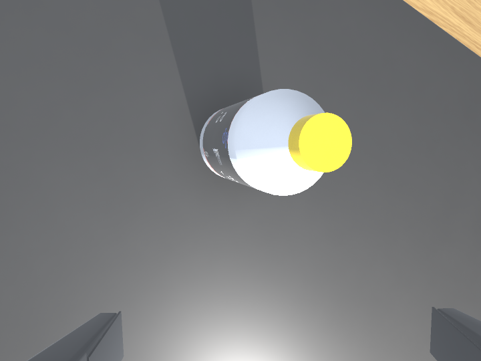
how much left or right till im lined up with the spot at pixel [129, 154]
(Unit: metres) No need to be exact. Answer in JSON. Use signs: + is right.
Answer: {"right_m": -0.11}
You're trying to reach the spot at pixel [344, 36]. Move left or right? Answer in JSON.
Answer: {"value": "right"}
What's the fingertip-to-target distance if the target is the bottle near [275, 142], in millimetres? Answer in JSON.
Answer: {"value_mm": 112}
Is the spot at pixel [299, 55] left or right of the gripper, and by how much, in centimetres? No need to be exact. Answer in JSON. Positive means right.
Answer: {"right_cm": 4}
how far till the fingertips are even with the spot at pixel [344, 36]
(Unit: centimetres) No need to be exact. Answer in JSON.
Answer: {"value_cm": 27}
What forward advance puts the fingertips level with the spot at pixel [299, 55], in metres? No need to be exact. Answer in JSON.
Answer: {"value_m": 0.26}
